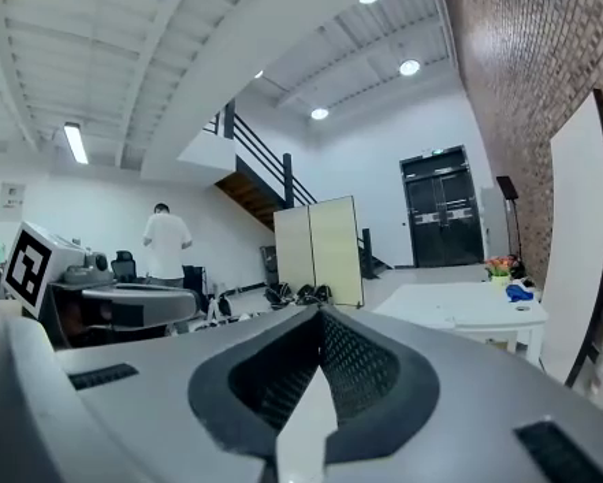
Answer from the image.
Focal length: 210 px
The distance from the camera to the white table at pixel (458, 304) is 2.9 ft.
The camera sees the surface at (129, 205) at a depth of 11.0 ft.
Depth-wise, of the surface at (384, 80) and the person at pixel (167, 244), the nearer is the person at pixel (167, 244).
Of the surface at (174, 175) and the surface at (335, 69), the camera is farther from the surface at (335, 69).
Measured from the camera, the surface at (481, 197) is 11.6 ft away.
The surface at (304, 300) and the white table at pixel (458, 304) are 8.4 ft apart.
